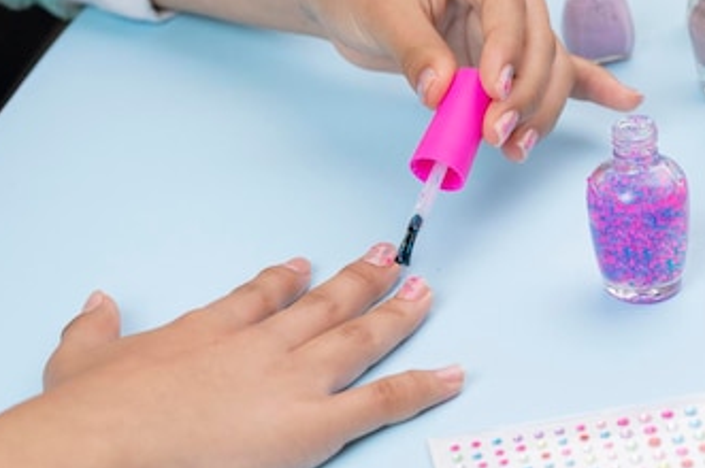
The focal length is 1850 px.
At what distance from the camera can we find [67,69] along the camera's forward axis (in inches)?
46.7

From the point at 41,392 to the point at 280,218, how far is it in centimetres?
18

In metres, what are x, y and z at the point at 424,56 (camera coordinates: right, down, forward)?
(0.04, -0.10, 1.00)

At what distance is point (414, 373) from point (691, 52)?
0.34m

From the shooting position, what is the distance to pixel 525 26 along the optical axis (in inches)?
39.8

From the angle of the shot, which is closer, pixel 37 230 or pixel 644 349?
pixel 644 349

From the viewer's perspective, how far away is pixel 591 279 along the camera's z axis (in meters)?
0.92

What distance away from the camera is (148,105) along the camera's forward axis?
1.14m

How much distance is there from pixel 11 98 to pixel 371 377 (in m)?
0.39

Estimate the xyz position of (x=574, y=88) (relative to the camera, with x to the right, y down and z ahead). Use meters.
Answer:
(0.12, -0.08, 1.04)

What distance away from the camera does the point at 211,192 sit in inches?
41.0

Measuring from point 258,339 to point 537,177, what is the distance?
0.22 meters

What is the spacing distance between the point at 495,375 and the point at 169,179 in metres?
0.28

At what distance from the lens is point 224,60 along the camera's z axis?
1173mm

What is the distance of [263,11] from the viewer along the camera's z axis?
1168mm

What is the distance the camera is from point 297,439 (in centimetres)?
82

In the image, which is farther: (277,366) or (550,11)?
(550,11)

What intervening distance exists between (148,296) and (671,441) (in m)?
0.30

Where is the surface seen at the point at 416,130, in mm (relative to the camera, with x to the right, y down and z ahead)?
(37, -60, 1073)

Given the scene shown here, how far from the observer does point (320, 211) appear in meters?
1.01
